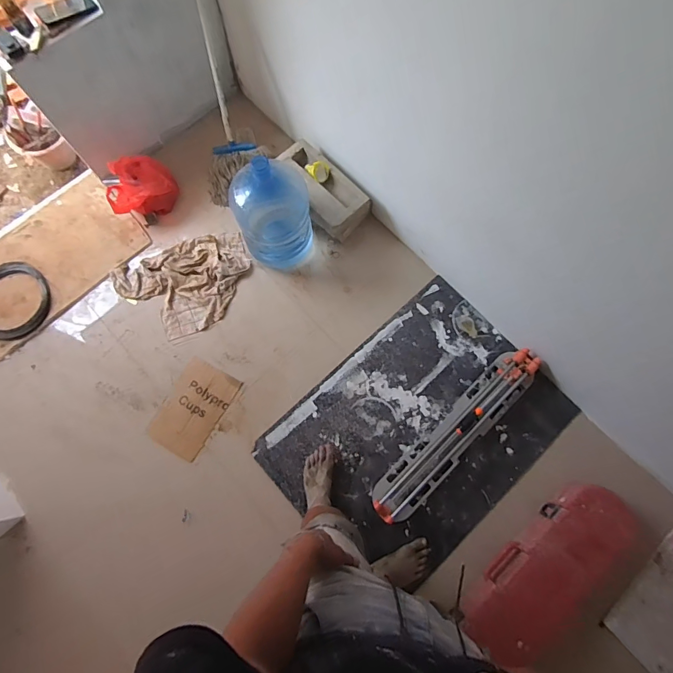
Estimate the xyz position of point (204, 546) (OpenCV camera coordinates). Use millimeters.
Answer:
(-432, 687, 1355)

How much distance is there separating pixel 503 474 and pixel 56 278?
5.815 ft

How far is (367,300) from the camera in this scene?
158.7cm

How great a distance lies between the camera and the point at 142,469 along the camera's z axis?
1413mm

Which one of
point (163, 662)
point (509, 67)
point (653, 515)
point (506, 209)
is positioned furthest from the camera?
point (653, 515)

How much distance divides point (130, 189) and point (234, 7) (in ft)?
2.397

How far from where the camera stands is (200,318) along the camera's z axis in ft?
5.072

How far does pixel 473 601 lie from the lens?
4.105ft

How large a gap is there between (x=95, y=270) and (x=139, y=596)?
1.154m

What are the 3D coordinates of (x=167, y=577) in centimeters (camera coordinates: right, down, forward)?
(-54.6, 77.8, 133.6)

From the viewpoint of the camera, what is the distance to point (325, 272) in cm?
160.7

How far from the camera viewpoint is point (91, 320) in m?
1.559

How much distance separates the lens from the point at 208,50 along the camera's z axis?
141.3 cm

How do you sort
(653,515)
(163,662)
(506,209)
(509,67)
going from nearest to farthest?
1. (163,662)
2. (509,67)
3. (506,209)
4. (653,515)

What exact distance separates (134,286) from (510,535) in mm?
1591

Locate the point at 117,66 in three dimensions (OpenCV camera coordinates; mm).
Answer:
(-736, -907, 1387)

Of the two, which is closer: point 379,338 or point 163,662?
point 163,662

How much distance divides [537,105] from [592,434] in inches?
42.81

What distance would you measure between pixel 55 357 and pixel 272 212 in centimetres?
95.2

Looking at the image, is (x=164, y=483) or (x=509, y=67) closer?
(x=509, y=67)

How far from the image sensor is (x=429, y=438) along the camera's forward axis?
56.35 inches

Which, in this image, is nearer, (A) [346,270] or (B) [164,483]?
(B) [164,483]

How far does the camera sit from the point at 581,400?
144.7 cm
